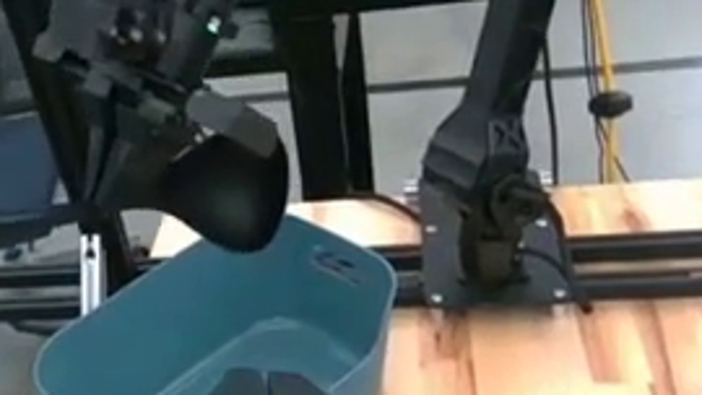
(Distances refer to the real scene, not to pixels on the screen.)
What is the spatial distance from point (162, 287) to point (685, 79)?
8.419 feet

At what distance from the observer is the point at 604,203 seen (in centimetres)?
93.9

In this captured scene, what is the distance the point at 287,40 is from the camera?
1.232 meters

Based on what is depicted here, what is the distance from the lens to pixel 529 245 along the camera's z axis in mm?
838

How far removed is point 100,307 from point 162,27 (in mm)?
279

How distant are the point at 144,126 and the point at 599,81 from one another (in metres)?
1.081

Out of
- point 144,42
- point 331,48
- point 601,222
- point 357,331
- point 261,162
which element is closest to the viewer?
point 144,42

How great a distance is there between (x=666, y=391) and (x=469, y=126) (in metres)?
0.268

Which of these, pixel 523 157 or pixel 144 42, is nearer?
pixel 144 42

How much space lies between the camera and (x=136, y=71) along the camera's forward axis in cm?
50.6

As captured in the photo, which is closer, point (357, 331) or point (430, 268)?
point (357, 331)

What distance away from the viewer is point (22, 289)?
881mm

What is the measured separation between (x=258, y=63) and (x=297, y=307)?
0.550 m

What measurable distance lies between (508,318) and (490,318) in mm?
16

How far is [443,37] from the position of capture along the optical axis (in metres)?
3.338

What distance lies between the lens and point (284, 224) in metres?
0.761

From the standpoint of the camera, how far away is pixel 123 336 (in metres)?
0.691

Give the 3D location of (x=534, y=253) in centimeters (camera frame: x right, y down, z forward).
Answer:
(16.2, 5.3, 81.4)

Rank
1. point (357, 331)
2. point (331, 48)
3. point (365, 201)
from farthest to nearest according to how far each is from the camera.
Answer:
point (331, 48) → point (365, 201) → point (357, 331)

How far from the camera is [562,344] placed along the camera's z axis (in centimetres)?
77.5

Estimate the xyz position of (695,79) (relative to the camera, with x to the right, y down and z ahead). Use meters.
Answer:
(1.059, -0.363, 2.931)

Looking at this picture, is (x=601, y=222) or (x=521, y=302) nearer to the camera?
(x=521, y=302)

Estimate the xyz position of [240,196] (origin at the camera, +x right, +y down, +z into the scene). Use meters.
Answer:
(-0.077, -0.001, 0.577)
